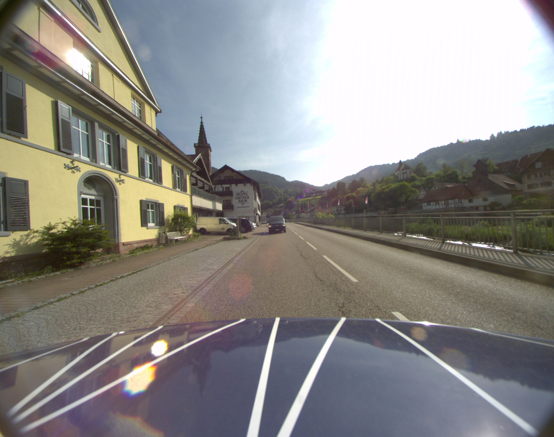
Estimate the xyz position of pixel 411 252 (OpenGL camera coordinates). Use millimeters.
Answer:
(5281, -1264, -7691)

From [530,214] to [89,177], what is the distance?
69.2m

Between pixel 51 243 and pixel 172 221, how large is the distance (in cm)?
772

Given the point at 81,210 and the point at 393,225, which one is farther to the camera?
the point at 393,225

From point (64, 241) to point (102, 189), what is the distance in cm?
399

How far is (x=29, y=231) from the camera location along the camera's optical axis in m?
6.15

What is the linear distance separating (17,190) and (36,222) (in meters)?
1.07

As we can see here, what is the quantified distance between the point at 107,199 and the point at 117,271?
4.69 m

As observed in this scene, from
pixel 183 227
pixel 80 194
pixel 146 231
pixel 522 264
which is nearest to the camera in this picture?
pixel 522 264

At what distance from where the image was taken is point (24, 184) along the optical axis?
6065 mm

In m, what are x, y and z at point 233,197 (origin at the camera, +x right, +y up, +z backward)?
(-9.52, 4.90, -41.28)

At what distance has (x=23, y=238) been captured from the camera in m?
5.97

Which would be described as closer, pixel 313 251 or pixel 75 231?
pixel 75 231

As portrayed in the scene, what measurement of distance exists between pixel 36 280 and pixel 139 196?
6.41 metres

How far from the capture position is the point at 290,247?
38.4ft

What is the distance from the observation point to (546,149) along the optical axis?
50831mm

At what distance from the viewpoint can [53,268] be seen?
6341 mm

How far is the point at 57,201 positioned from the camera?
6961 mm

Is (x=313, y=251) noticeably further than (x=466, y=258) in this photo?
Yes

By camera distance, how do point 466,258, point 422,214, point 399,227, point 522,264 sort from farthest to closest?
point 422,214 → point 399,227 → point 466,258 → point 522,264

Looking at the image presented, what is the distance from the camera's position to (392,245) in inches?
365

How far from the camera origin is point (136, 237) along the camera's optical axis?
10.8 metres

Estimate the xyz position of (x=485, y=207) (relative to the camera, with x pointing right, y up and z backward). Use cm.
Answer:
(5494, 352, -5156)
